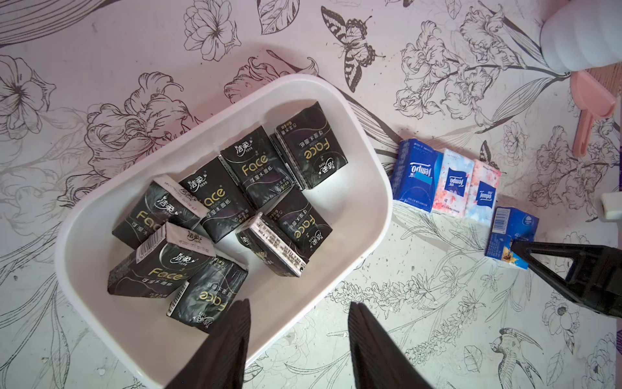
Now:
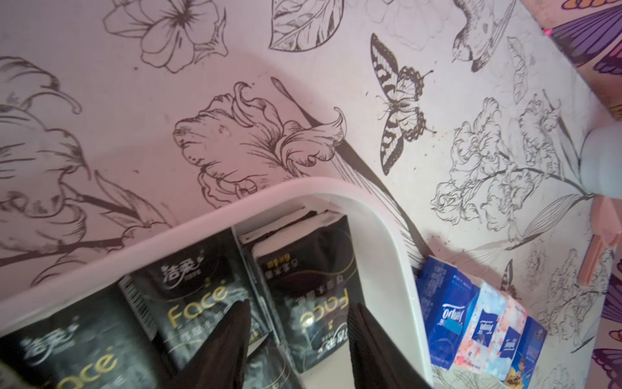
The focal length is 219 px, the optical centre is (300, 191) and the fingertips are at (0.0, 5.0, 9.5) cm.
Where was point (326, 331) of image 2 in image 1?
[320, 161]
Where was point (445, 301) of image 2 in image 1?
[411, 161]
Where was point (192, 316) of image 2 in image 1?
[253, 170]
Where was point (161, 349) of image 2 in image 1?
[242, 191]
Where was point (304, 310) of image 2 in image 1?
[305, 149]
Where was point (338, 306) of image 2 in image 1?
[324, 148]
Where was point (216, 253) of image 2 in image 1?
[258, 139]
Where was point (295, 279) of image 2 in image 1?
[296, 132]
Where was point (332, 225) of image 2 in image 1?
[311, 106]
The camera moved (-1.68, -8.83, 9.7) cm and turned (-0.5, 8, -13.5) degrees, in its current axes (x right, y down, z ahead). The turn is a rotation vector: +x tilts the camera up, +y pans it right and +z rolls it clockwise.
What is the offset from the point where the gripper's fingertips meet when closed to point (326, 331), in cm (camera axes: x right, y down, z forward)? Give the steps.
Match in image 1: (320, 161)
Lens distortion: small
Without the rotation = (320, 161) rotated by (0.5, -8, 13.5) degrees = (296, 161)
Shift in y = 161 - 331 = -170 px
Pixels from centre = 161 - 191 = -30 px
Depth = (focal length * move down - pixels from centre * move ahead) / shift = (219 * (-8.83) - (-30) * 9.7) / (-170) = (-1933.77 - (-291)) / (-170) = -1642.77 / (-170) = 9.7 cm
Right of the camera ~ 1.1 cm
Down from the camera ~ 5.8 cm
Offset = (right, down, depth) - fingertips = (1.1, 5.8, 9.7) - (0.0, 5.0, 9.5) = (1.1, 0.8, 0.2) cm
Between the fingers? yes
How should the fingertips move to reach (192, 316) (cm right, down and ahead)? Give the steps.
Match in image 1: (253, 170)
Lens distortion: small
Without the rotation = (253, 170) rotated by (0.5, -8, 13.5) degrees = (227, 153)
Shift in y = 153 - 316 = -163 px
Pixels from centre = 153 - 191 = -38 px
Depth = (focal length * move down - pixels from centre * move ahead) / shift = (219 * (-8.83) - (-38) * 9.7) / (-163) = (-1933.77 - (-368.6)) / (-163) = -1565.17 / (-163) = 9.6 cm
Right of the camera ~ -4.7 cm
Down from the camera ~ 5.2 cm
Offset = (right, down, depth) - fingertips = (-4.7, 5.2, 9.6) - (0.0, 5.0, 9.5) = (-4.7, 0.2, 0.1) cm
Between the fingers? maybe
